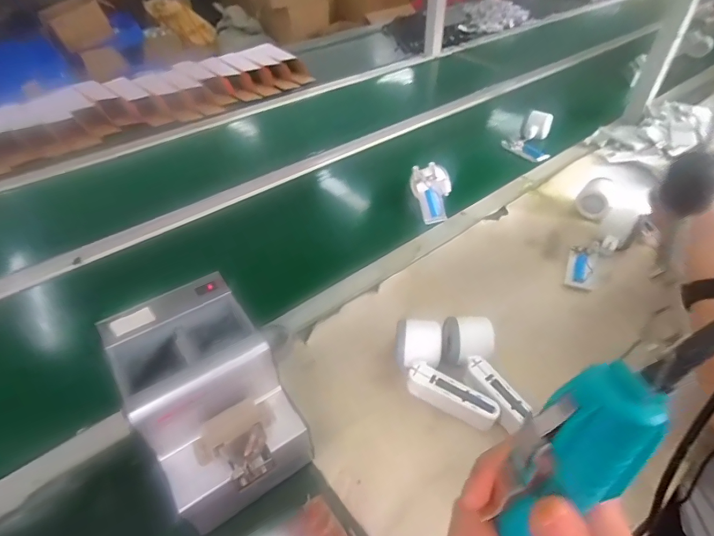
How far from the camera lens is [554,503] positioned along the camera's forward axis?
17.8cm

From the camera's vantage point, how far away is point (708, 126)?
81.0 cm

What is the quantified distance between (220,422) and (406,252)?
1.320 ft

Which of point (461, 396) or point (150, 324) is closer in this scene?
point (150, 324)

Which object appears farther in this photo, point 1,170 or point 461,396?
point 1,170

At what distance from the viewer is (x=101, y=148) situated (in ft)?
3.218

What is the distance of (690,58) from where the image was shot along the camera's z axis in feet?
4.534

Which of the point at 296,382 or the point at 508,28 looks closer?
the point at 296,382

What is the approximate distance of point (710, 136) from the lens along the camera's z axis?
0.803 m

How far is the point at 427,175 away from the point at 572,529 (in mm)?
609

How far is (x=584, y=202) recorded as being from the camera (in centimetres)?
71.4

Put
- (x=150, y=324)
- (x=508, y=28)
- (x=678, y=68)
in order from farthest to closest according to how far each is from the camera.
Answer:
(x=508, y=28)
(x=678, y=68)
(x=150, y=324)

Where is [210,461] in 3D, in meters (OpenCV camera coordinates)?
(-0.128, 0.168, 0.359)

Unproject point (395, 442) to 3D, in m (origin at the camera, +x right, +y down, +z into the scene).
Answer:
(0.042, 0.190, 0.449)

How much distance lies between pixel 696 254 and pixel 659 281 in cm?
25.1

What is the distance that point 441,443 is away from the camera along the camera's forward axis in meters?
0.443

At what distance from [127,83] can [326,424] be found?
1.069 metres

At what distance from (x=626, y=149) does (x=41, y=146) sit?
4.151ft

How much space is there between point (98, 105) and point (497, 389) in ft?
3.471

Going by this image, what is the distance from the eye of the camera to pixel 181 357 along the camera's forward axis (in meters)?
0.393

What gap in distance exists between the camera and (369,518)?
40.2 cm

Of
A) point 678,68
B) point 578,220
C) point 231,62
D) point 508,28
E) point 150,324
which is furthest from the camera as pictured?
point 508,28

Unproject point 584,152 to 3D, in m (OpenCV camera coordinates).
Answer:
(0.487, -0.248, 0.882)
